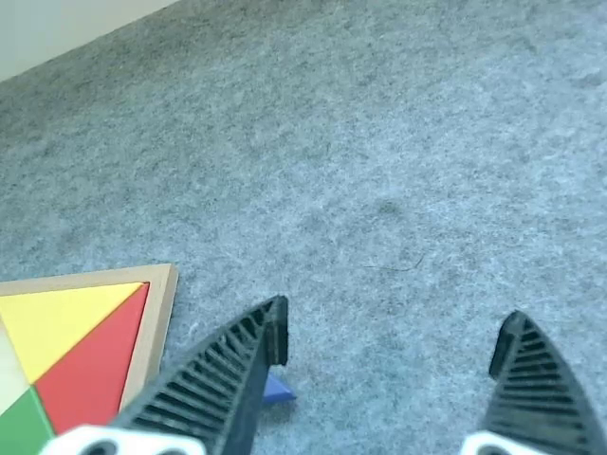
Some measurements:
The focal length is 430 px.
Depth reading at point <224, 45>? Use cm.
Answer:
roughly 32.6 centimetres
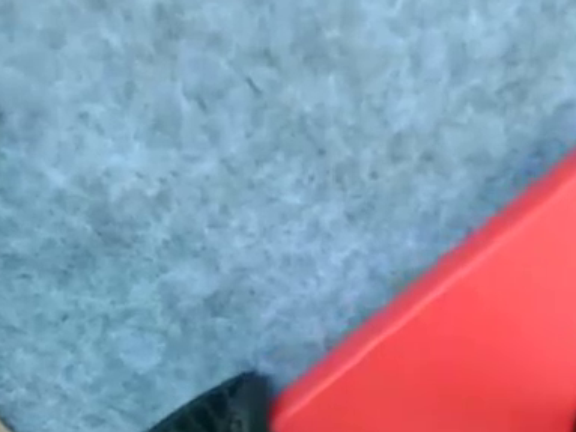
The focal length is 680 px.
Depth reading at point <254, 51>? Use cm.
Answer:
roughly 9.6 centimetres
